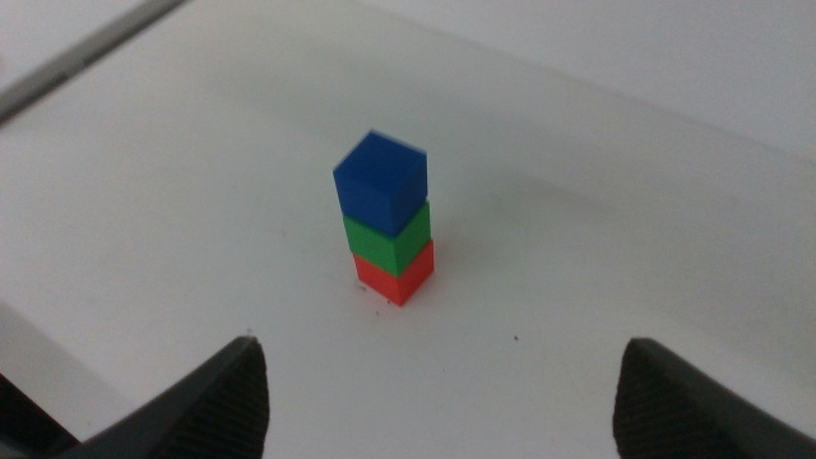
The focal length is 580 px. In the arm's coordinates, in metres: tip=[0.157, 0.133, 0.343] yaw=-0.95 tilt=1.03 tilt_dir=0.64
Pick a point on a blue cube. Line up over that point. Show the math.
Blue cube: pixel (380, 174)
Where the gripper would land: below the image
Offset right in the image ≈ -0.032 m
Offset up in the image ≈ 0.237 m
Image right, in the arm's axes = (cos(yaw), sin(yaw)) = (cos(-0.95), sin(-0.95)) = (0.582, -0.813)
Image up, in the arm's axes = (-sin(yaw), cos(yaw)) = (0.813, 0.582)
Move = offset right × image right + offset up × image up = -0.032 × (0.582, -0.813) + 0.237 × (0.813, 0.582) = (0.174, 0.164) m
Goal = tip + move = (0.157, 0.133) + (0.174, 0.164) = (0.331, 0.297) m
Length of the move = √(0.174² + 0.164²) = 0.239 m
Already lined up (within 0.02 m)? 0.239 ≥ 0.02, so no
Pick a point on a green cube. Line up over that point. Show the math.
Green cube: pixel (389, 253)
Where the gripper would land: below the image
Offset right in the image ≈ -0.030 m
Offset up in the image ≈ 0.222 m
Image right, in the arm's axes = (cos(yaw), sin(yaw)) = (cos(-0.95), sin(-0.95)) = (0.582, -0.813)
Image up, in the arm's axes = (-sin(yaw), cos(yaw)) = (0.813, 0.582)
Move = offset right × image right + offset up × image up = -0.030 × (0.582, -0.813) + 0.222 × (0.813, 0.582) = (0.163, 0.154) m
Goal = tip + move = (0.157, 0.133) + (0.163, 0.154) = (0.320, 0.287) m
Length of the move = √(0.163² + 0.154²) = 0.224 m
Already lined up (within 0.02 m)? 0.224 ≥ 0.02, so no
